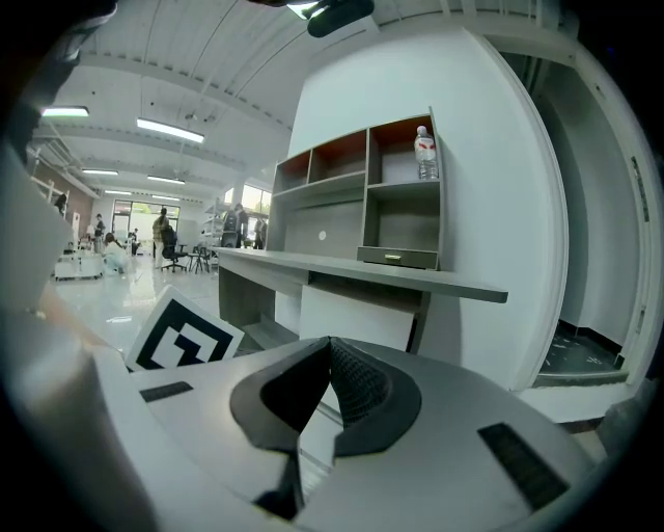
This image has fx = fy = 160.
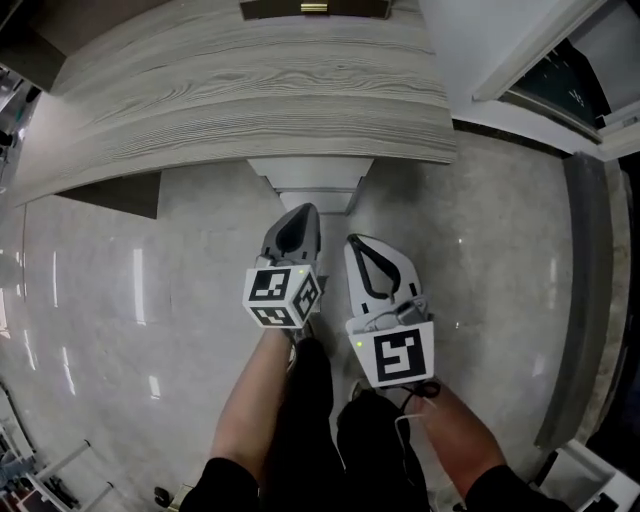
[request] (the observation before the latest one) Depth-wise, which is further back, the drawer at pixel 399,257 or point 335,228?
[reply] Point 335,228.
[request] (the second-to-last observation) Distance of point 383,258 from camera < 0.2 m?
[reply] No.
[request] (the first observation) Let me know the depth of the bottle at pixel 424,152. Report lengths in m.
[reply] 0.392 m.
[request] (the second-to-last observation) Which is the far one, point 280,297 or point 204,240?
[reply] Point 204,240.
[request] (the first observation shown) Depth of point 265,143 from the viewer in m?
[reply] 2.555 m.
